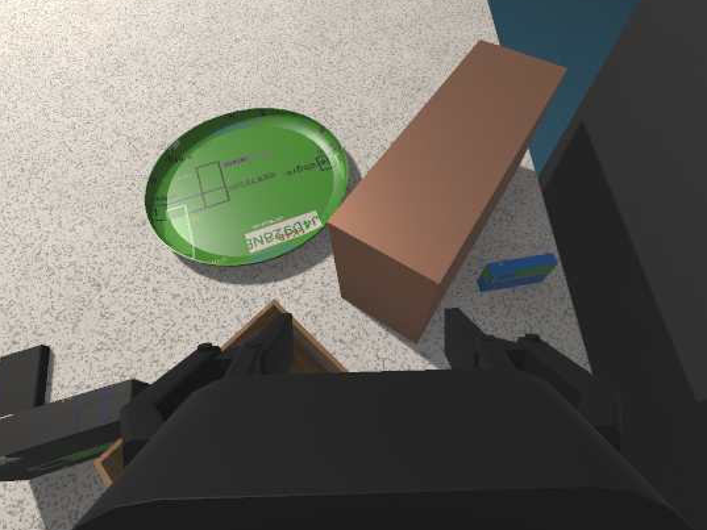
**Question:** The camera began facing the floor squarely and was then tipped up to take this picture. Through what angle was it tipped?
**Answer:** 27 deg

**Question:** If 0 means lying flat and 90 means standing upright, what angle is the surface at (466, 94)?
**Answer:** 0 deg

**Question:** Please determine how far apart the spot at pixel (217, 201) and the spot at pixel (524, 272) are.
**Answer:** 10.5 inches

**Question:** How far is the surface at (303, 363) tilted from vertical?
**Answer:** 90 deg

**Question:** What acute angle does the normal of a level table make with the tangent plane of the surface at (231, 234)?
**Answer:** 90 deg

